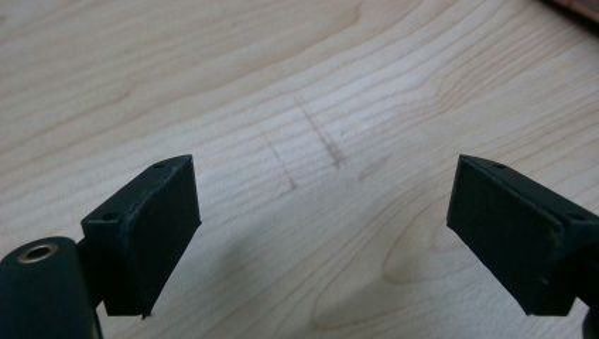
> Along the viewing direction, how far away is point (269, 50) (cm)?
16.1 cm.
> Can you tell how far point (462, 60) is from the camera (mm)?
154 mm.
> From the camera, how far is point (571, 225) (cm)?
6.1 cm.
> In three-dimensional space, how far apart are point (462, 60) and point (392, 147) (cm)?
6.7 cm.
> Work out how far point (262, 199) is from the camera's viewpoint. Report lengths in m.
0.123 m.
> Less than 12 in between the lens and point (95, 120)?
Yes.
